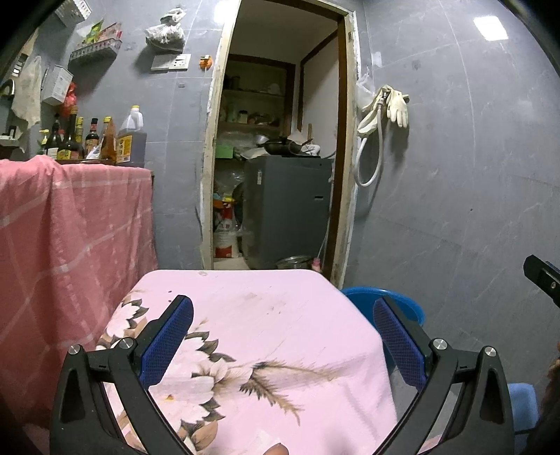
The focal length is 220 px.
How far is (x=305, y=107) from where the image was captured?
1.843m

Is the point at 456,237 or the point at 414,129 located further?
the point at 414,129

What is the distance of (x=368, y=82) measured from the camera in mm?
885

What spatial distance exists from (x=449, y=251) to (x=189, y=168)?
1.103 m

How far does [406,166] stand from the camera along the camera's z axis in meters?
0.846

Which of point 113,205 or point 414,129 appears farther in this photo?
point 414,129

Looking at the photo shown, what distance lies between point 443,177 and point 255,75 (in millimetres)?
2147

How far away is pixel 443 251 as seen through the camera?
2.229ft

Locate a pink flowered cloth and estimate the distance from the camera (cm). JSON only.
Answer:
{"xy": [266, 336], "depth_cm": 30.2}

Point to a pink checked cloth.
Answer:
[70,224]

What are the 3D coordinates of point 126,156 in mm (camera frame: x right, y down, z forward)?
(-524, -269, 555)

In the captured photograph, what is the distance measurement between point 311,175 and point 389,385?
4.378 ft

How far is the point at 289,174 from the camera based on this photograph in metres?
1.342

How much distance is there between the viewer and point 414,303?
0.512 metres

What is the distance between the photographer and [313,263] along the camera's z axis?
53.26 inches

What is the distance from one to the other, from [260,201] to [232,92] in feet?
4.605

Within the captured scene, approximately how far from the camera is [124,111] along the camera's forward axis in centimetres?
60.5

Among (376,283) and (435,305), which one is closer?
(435,305)

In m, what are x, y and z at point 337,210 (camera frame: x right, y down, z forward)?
(0.320, -0.145, 1.175)
